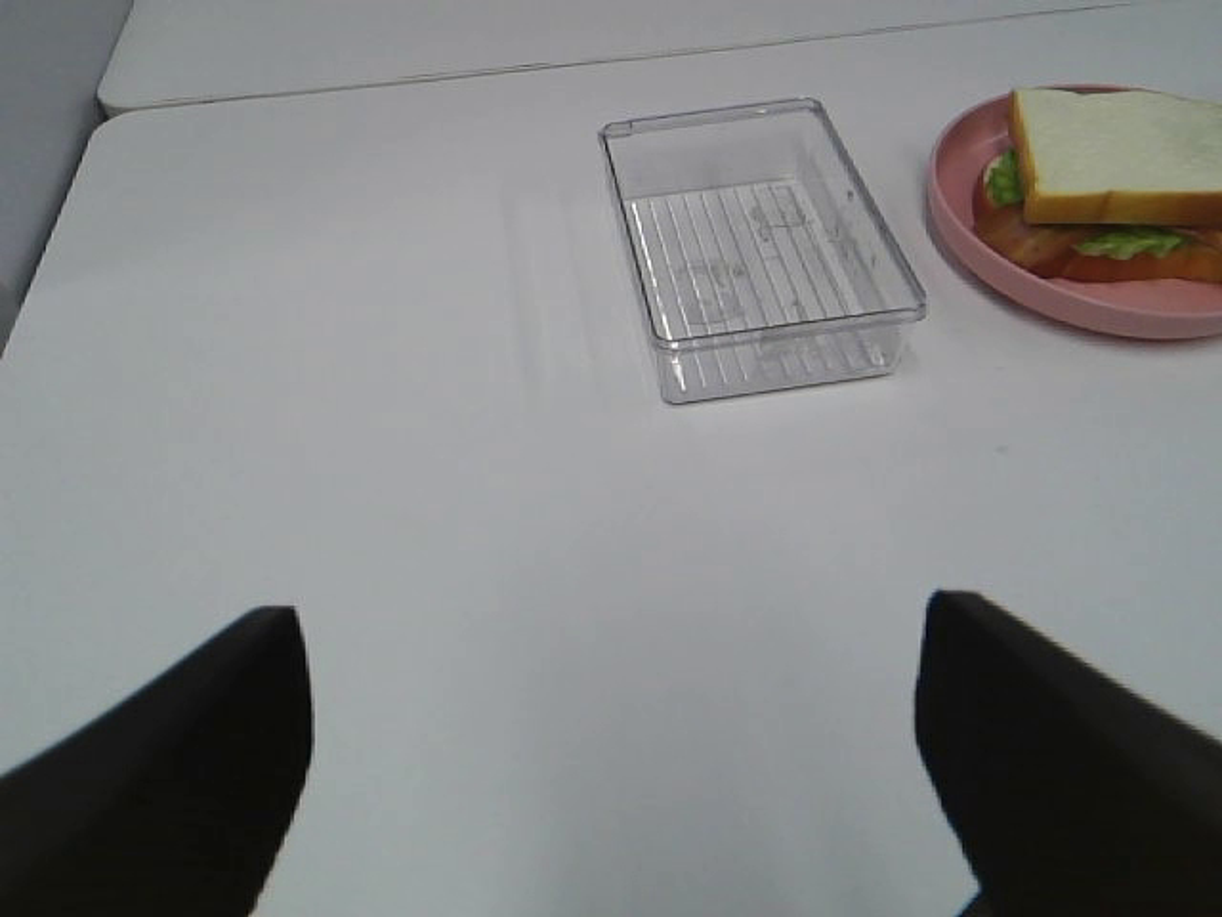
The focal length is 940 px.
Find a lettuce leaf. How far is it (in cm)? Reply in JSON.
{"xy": [1117, 243], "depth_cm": 49.9}
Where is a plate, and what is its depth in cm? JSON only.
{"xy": [1159, 310], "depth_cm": 49.5}
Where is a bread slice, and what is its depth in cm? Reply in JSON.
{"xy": [1104, 157], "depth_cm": 50.1}
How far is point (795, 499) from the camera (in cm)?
43.1
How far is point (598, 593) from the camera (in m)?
0.402
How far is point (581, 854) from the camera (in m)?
0.333
